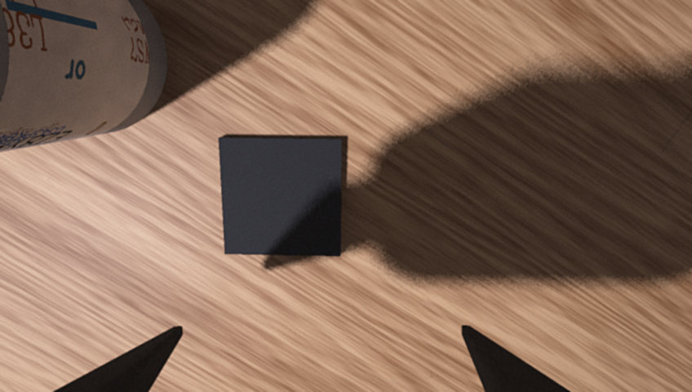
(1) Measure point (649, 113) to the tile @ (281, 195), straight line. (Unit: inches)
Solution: 5.5
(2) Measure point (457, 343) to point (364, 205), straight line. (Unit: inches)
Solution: 2.8
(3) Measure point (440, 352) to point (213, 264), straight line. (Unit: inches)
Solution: 4.0
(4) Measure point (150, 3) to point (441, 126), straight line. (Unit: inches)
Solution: 4.5
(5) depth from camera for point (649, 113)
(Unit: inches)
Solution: 6.6
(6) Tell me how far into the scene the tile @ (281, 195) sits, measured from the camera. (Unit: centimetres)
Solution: 17.5
